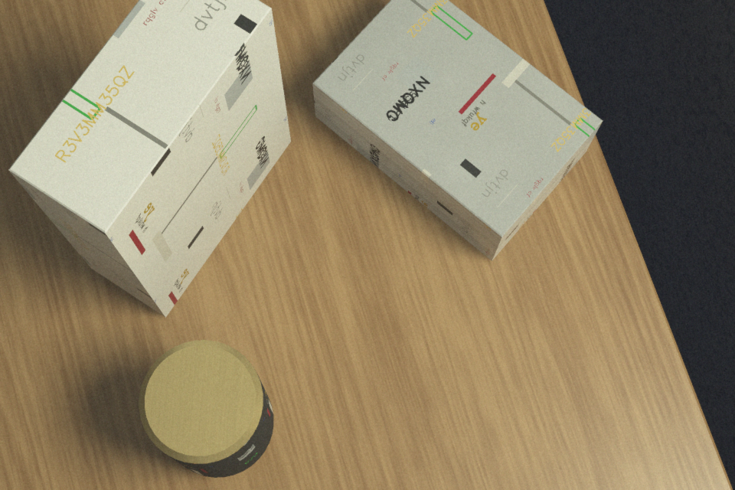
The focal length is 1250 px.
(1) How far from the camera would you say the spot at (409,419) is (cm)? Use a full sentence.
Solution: From the look of it, the spot at (409,419) is 84.9 cm from the camera.
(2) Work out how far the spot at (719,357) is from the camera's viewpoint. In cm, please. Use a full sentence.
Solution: From the lens, the spot at (719,357) is about 124.5 cm away.
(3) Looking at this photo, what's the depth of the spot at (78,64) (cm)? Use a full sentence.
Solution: The spot at (78,64) appears at a camera distance of 91.4 cm.
